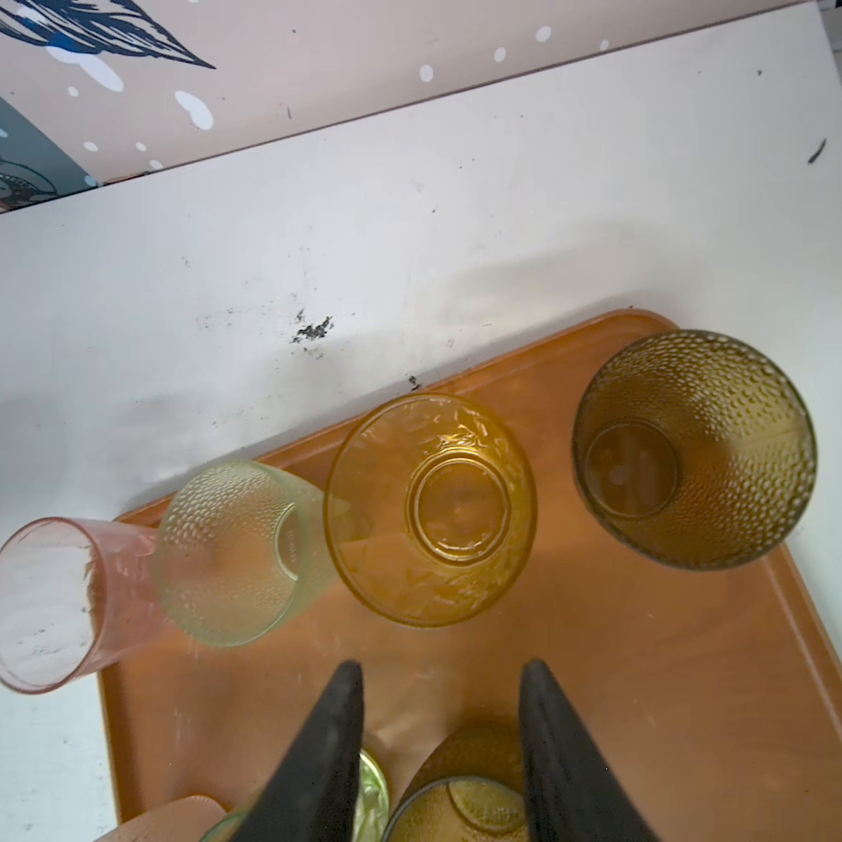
In image terms, to be aligned with the gripper, the orange-brown tray located at <694, 662> must travel to the left.
Horizontally, the gripper falls on this side of the tall amber dimpled tumbler located at <694, 431> in the photo: left
In image terms, the vertical direction the orange-brown tray located at <694, 662> must move to reach the tall amber dimpled tumbler located at <694, 431> is up.
